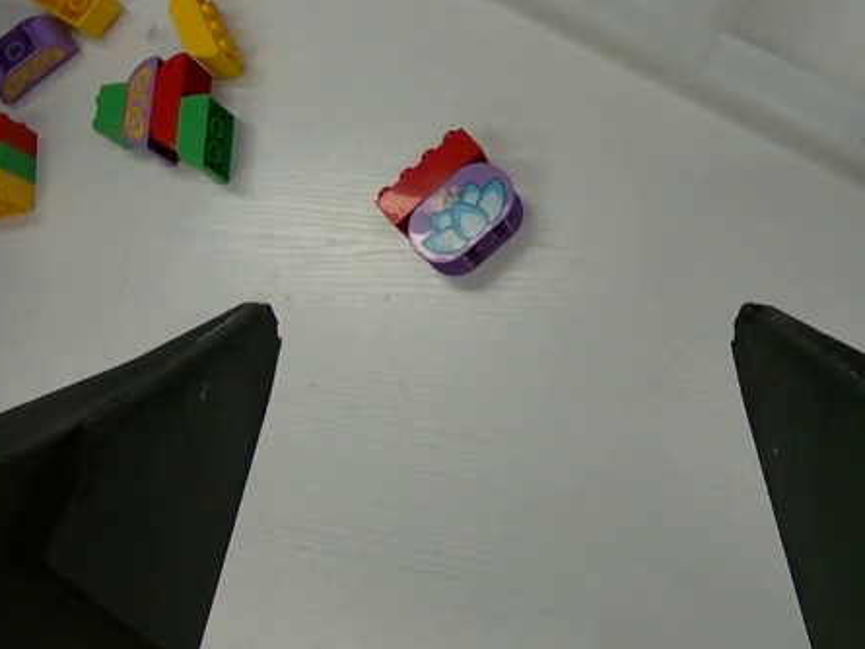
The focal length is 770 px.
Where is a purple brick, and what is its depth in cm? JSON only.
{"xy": [37, 45], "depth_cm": 50.9}
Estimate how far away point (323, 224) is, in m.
0.45
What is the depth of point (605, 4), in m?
0.42
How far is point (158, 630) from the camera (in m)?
0.10
